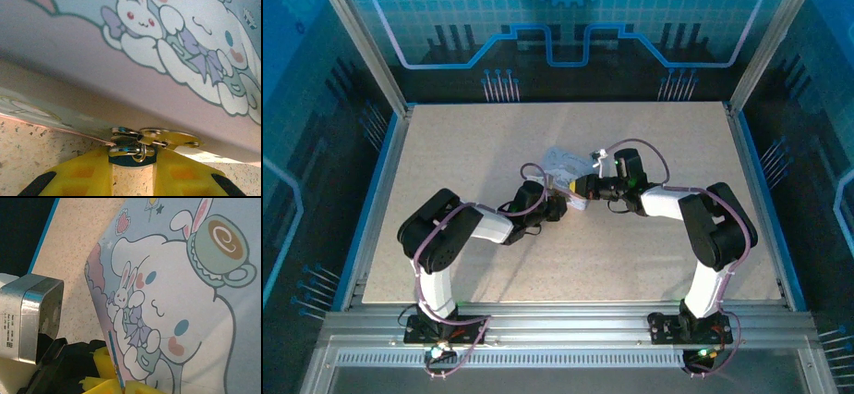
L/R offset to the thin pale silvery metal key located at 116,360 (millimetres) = left 4
